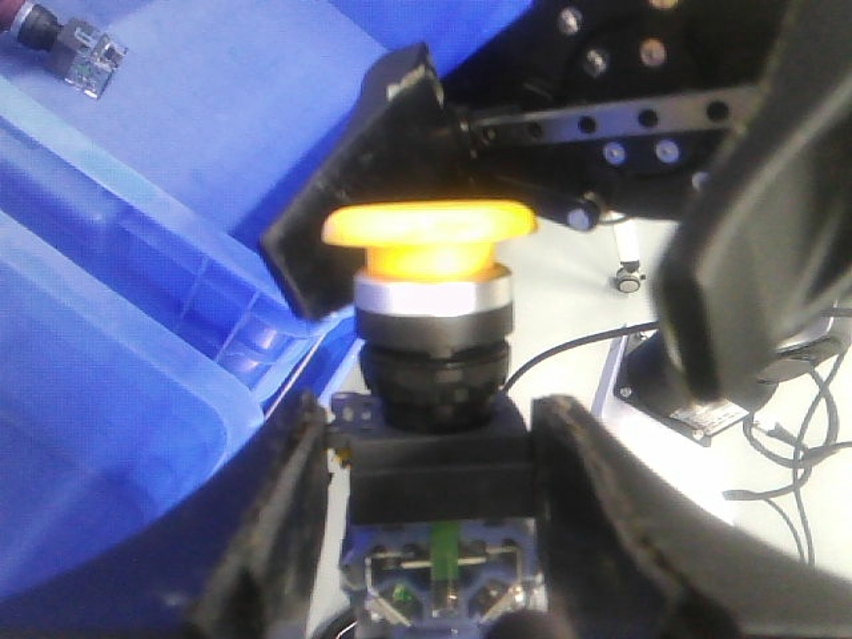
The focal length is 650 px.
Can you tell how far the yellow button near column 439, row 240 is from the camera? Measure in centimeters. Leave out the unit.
9.4
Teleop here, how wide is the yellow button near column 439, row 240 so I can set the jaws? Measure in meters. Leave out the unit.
0.012
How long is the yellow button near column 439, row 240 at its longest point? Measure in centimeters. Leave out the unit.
2.8
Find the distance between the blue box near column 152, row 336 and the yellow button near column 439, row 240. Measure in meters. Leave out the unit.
0.197
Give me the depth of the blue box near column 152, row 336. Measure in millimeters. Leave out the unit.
256
